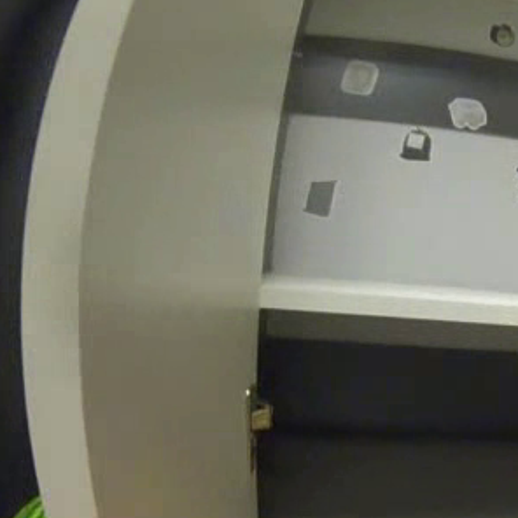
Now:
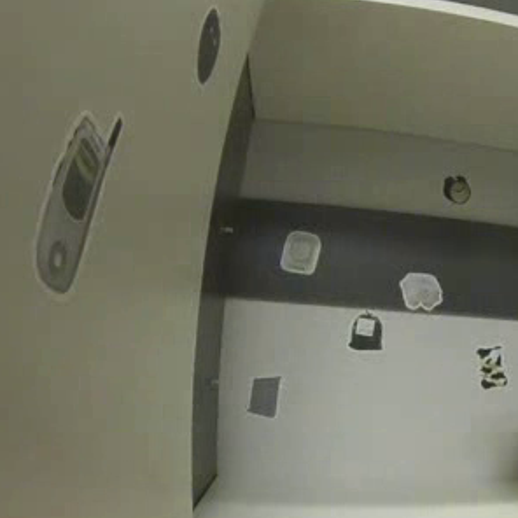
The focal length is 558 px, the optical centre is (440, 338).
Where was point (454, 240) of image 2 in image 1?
[499, 76]
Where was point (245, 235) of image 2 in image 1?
[309, 62]
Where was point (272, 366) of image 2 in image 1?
[328, 172]
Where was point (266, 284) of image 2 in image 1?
[326, 103]
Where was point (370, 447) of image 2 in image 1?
[416, 251]
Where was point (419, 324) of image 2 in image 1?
[464, 141]
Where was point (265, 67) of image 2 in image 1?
out of view
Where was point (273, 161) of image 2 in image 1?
[337, 6]
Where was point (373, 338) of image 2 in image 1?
[422, 150]
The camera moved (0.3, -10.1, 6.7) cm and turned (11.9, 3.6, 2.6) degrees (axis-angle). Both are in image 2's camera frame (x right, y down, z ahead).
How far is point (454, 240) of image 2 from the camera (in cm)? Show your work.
In image 1: (499, 76)
Lens distortion: too large to triangulate
Depth by eye ≈ 56.0 cm
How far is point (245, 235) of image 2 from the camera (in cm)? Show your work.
In image 1: (309, 62)
Lens distortion: too large to triangulate
Depth by eye ≈ 51.2 cm
